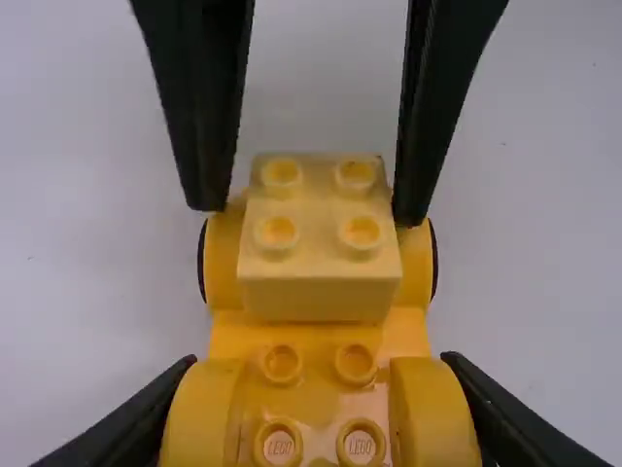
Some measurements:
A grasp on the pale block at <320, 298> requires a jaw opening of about 3 centimetres.
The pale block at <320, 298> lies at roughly 8 centimetres from the camera.
